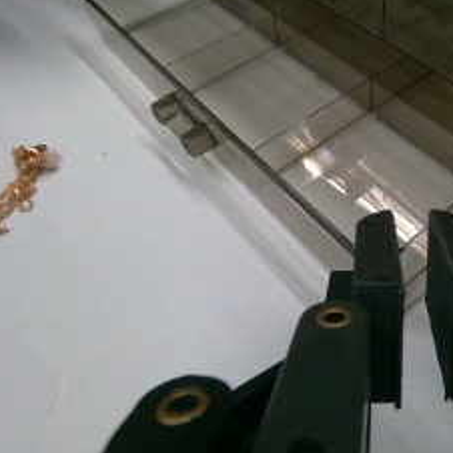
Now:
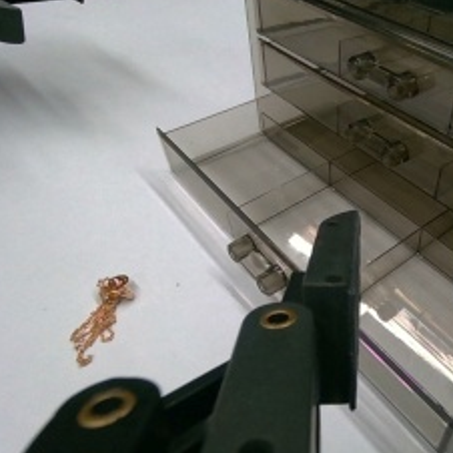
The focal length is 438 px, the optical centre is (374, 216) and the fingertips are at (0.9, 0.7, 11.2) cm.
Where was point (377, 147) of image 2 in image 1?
out of view
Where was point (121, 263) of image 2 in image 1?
[41, 132]
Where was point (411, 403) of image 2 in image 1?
[330, 247]
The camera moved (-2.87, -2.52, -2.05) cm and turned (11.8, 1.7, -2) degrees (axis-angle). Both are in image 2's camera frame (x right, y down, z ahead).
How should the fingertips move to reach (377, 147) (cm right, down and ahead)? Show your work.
Same point in image 1: out of view, so can't triangulate
Depth by eye ≈ 21.0 cm
Right of the camera = (x - centre x) · depth / focal length = (377 - 374) · 21.0 / 438 = 0.1 cm
Down from the camera = (y - centre y) · depth / focal length = (147 - 216) · 21.0 / 438 = -3.3 cm
From the fingertips = (right, down, depth) - fingertips = (0.1, -3.3, 21.0) - (0.9, 0.7, 11.2) = (-0.8, -4.0, 9.8) cm
Would the fingertips close on that exact spot? no
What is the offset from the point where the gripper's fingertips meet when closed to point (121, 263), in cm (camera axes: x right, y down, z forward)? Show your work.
Same point in image 1: (41, 132)
Lens distortion: small
Without the rotation = (41, 132) rotated by (-11.8, -1.7, 2) degrees = (29, 211)
Shift in x = 29 - 121 = -92 px
Pixels from centre = 29 - 374 = -345 px
Depth = (focal length · move right - pixels from centre · move ahead) / shift = (438 · (-2.87) - (-345) · (-2.05)) / (-92) = (-1257.06 - 707.25) / (-92) = -1964.31 / (-92) = 21.4 cm
Right of the camera = (x - centre x) · depth / focal length = (121 - 374) · 21.4 / 438 = -12.4 cm
Down from the camera = (y - centre y) · depth / focal length = (263 - 216) · 21.4 / 438 = 2.3 cm
From the fingertips = (right, down, depth) - fingertips = (-12.4, 2.3, 21.4) - (0.9, 0.7, 11.2) = (-13.3, 1.6, 10.2) cm
Would the fingertips close on that exact spot? no
